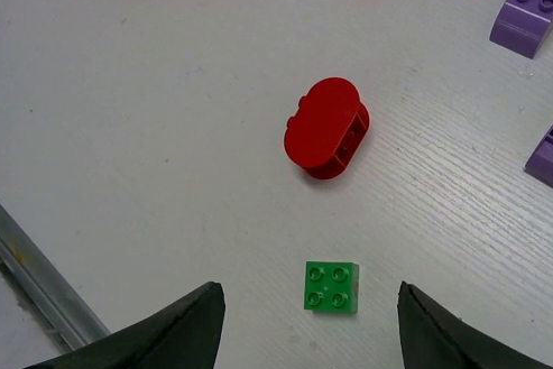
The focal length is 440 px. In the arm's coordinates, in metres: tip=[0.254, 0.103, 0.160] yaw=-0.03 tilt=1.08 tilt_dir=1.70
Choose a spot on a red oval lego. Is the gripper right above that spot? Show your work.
Red oval lego: at (324, 134)
Spot straight below the gripper: (381, 307)
Error right in the image ≈ -0.030 m
Error up in the image ≈ 0.109 m
Image right, in the arm's axes = (cos(yaw), sin(yaw)) = (cos(-0.03), sin(-0.03)) = (1.000, -0.030)
Image up, in the arm's axes = (-sin(yaw), cos(yaw)) = (0.030, 1.000)
Move = error right · image right + error up · image up = -0.030 · (1.000, -0.030) + 0.109 · (0.030, 1.000) = (-0.027, 0.110) m
New position = tip + move = (0.254, 0.103) + (-0.027, 0.110) = (0.227, 0.213) m
Length of the move = √((-0.027)² + 0.110²) = 0.113 m
Lined up (within 0.02 m)? 0.113 ≥ 0.02, so no
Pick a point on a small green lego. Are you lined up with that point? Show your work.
Small green lego: at (332, 282)
Spot straight below the gripper: (381, 307)
Error right in the image ≈ -0.028 m
Error up in the image ≈ 0.015 m
Image right, in the arm's axes = (cos(yaw), sin(yaw)) = (cos(-0.03), sin(-0.03)) = (1.000, -0.030)
Image up, in the arm's axes = (-sin(yaw), cos(yaw)) = (0.030, 1.000)
Move = error right · image right + error up · image up = -0.028 · (1.000, -0.030) + 0.015 · (0.030, 1.000) = (-0.028, 0.016) m
New position = tip + move = (0.254, 0.103) + (-0.028, 0.016) = (0.226, 0.119) m
Length of the move = √((-0.028)² + 0.016²) = 0.032 m
Lined up (within 0.02 m)? 0.032 ≥ 0.02, so no
